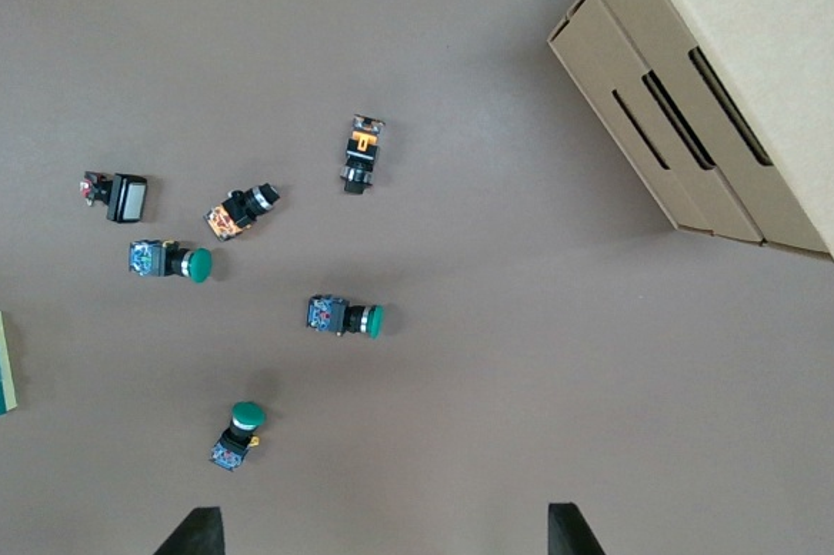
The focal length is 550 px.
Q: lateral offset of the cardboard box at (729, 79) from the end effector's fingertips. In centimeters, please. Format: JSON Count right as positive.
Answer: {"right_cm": 19.4}
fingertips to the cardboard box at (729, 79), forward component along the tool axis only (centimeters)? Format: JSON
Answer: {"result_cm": 18.1}
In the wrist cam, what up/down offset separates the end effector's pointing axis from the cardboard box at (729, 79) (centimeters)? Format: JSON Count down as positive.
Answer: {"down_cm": -17.9}
